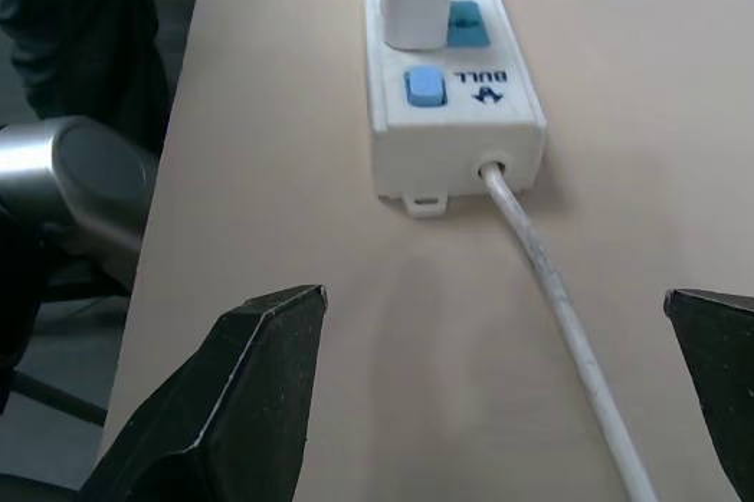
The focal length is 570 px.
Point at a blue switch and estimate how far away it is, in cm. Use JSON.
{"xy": [425, 89], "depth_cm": 18.2}
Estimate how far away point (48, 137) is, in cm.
34.7
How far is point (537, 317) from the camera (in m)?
0.180
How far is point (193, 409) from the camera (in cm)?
6.1
